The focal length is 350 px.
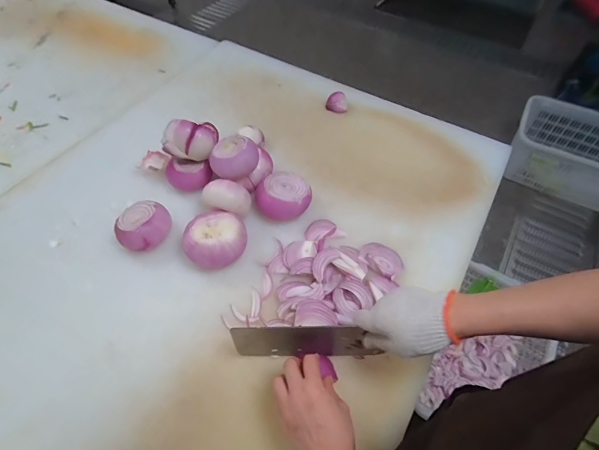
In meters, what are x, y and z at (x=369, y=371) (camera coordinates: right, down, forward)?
(0.098, 0.204, 0.487)

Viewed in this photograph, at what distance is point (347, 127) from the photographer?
0.770 m

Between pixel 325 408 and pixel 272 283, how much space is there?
0.756 ft

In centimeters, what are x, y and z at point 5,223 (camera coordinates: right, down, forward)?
(-50.5, -0.3, 60.2)

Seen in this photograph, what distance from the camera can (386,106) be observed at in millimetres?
814

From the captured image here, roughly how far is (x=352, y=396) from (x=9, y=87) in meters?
1.008

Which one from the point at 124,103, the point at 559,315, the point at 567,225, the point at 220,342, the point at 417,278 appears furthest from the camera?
the point at 567,225

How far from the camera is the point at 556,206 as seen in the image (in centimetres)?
165.8

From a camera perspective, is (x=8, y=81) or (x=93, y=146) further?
(x=8, y=81)

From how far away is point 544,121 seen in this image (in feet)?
5.915

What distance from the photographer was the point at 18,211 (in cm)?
61.8

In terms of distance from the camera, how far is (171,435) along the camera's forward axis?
1.454ft

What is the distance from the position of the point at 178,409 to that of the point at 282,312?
18.6 centimetres

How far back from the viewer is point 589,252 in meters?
1.495

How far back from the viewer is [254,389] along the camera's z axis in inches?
18.81

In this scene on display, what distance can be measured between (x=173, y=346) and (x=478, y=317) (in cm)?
40.6

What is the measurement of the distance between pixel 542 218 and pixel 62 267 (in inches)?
72.68

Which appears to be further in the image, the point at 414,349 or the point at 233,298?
the point at 233,298

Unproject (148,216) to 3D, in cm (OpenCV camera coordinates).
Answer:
(-24.7, -1.4, 57.2)

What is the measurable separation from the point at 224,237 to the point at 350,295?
0.711ft

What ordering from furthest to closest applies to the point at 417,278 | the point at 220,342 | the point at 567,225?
1. the point at 567,225
2. the point at 417,278
3. the point at 220,342

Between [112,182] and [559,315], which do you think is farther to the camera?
[112,182]

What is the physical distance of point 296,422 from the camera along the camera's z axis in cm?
37.4
